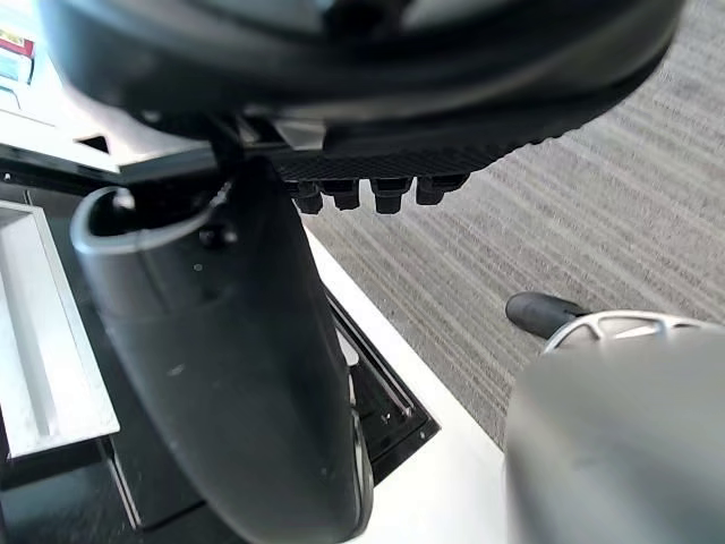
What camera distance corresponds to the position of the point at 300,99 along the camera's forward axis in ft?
0.153

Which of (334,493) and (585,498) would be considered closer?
(334,493)

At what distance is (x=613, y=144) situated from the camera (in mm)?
523

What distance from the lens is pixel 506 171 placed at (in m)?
0.609

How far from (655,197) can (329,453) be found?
2.038 ft

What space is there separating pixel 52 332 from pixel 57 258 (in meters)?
0.103

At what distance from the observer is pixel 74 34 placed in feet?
0.132

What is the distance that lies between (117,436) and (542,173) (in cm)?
65.4

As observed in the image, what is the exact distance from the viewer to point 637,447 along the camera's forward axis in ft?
0.339

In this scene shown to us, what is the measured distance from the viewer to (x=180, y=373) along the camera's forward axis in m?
0.049

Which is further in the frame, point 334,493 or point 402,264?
point 402,264

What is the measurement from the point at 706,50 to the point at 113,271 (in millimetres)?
730

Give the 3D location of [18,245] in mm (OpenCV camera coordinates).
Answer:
(-366, -34, 357)

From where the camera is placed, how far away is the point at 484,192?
24.79 inches

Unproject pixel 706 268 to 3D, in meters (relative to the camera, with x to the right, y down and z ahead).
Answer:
(0.460, -0.013, 0.461)

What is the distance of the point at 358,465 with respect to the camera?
0.076m

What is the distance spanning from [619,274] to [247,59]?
615mm

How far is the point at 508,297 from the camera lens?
1.971 ft

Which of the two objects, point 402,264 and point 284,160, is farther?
point 402,264

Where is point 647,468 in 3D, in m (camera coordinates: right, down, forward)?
(0.080, 0.054, 0.096)

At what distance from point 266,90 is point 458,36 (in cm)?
2.5

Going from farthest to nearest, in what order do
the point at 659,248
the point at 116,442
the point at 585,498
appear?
the point at 659,248 > the point at 116,442 > the point at 585,498

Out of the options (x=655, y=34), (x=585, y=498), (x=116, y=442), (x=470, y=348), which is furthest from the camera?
(x=470, y=348)
